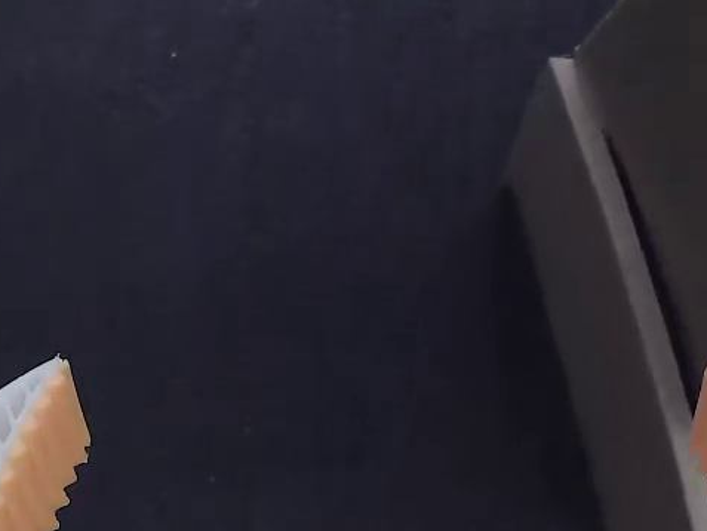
i need the depth for the spot at <76, 367>
I need it in inches.
=> 10 inches.
Estimate, in the real 3D scene, the distance from the spot at <230, 153> to the spot at <587, 453>. I need it in inches.
=> 6 inches.
Find the depth of the spot at <587, 453>. I need it in inches.
=> 9 inches.
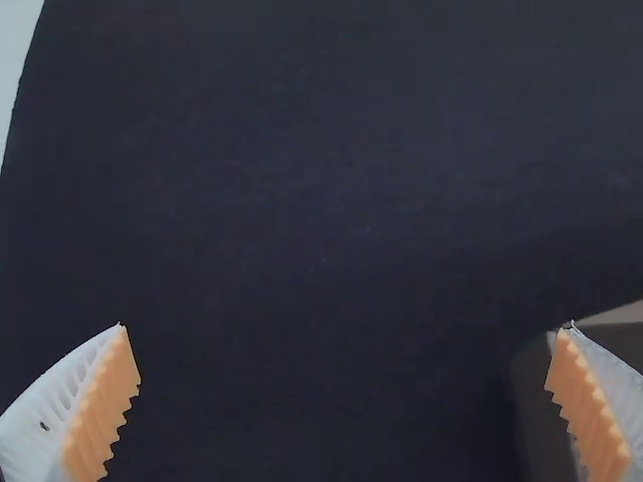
i need the depth for the spot at <46, 288>
I need it in inches.
=> 13 inches.
Estimate, in the real 3D scene, the distance from the spot at <216, 158> to the spot at <363, 136>. I need it in inches.
=> 4 inches.
Find the depth of the spot at <252, 285>. I need it in inches.
=> 13 inches.
